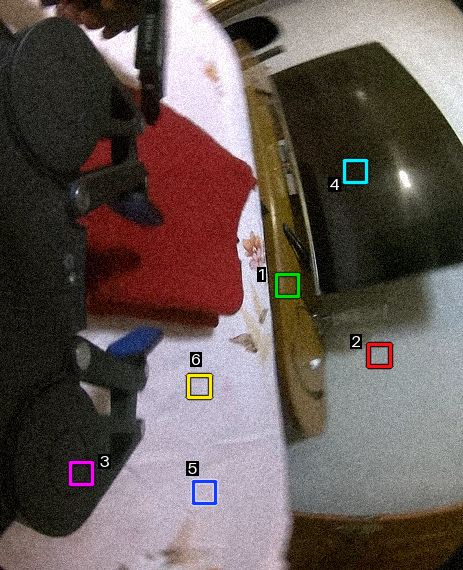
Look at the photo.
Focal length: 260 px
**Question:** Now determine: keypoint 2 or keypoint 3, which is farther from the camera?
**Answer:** Keypoint 2.

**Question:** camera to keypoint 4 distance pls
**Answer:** 31.6 inches.

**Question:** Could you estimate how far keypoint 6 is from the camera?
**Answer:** 10.3 inches.

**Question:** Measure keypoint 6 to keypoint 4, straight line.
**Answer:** 34.7 inches.

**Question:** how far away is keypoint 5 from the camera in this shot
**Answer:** 8.8 inches.

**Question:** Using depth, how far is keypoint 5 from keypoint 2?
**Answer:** 36.3 inches.

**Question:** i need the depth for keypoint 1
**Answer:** 30.6 inches.

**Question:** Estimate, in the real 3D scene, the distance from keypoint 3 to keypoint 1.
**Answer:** 30.1 inches.

